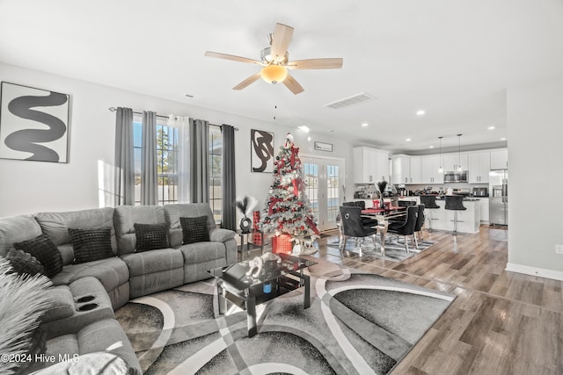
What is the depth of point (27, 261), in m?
1.952
